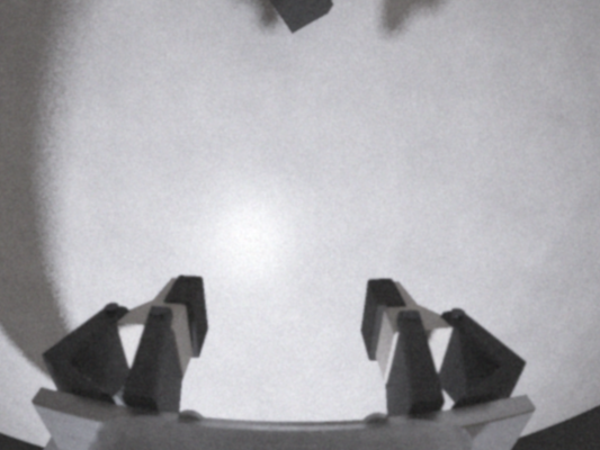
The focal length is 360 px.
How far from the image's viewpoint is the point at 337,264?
1.063 ft

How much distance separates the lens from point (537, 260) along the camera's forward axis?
1.111ft

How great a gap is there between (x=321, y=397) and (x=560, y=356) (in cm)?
36.1

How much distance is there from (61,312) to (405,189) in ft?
1.269

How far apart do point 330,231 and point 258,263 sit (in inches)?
2.81

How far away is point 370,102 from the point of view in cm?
27.3

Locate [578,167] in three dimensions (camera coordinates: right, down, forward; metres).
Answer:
(0.304, -0.061, 0.302)

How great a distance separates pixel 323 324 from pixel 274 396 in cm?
12.0

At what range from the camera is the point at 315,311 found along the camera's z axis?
1.120 feet

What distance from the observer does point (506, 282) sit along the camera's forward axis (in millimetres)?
346

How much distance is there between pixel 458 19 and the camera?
24.8cm

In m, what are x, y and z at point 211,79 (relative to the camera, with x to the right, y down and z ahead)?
(-0.070, -0.116, 0.260)

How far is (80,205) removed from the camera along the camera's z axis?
29.0cm

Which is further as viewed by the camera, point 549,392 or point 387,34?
point 549,392

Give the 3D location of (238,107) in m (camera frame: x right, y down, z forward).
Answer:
(-0.049, -0.094, 0.269)

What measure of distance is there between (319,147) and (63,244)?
0.878 feet

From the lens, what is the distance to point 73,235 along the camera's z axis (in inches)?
11.81

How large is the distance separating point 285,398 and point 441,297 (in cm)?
21.3

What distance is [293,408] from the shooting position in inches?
15.51
